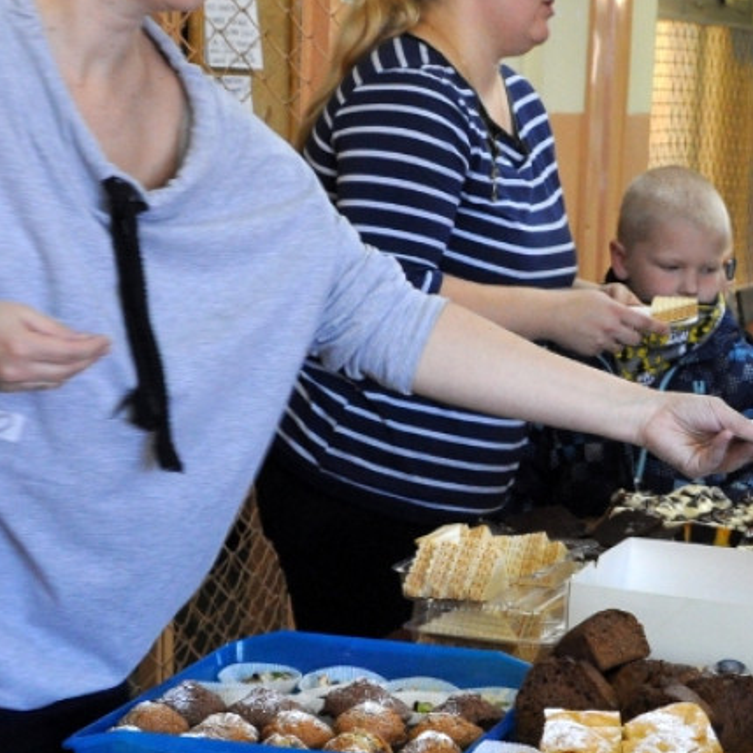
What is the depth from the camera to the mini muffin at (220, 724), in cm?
187.1
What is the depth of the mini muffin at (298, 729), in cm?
187.2
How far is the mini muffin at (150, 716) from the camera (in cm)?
187.2
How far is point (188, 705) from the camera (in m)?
1.935
